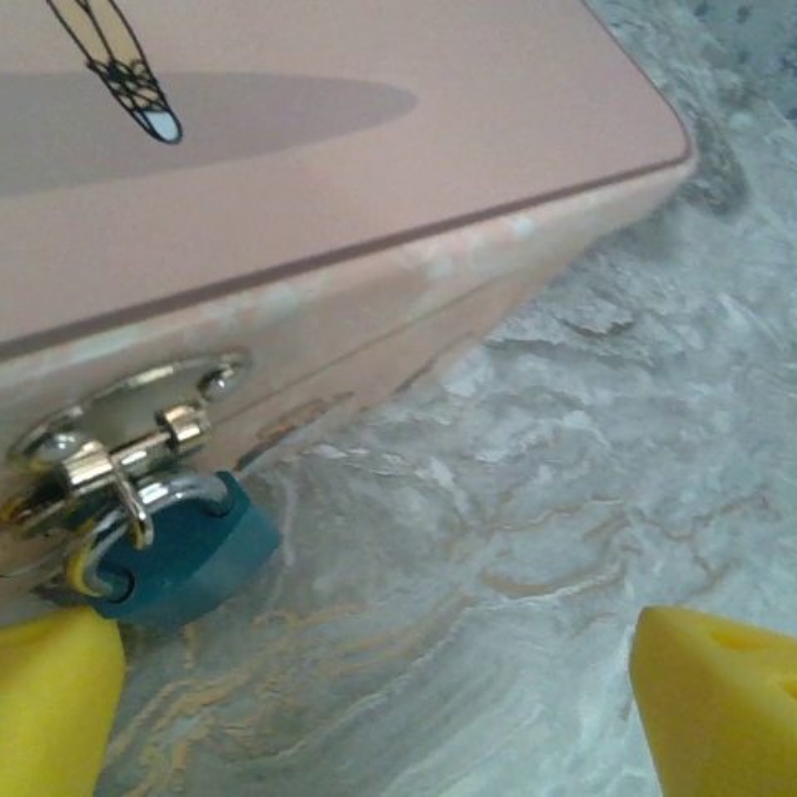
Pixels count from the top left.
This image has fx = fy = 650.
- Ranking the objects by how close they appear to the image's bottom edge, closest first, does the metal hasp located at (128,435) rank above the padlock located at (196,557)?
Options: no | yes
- no
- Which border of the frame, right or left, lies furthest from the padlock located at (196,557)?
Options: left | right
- right
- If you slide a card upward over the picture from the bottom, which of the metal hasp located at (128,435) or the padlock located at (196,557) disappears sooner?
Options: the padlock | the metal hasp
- the padlock
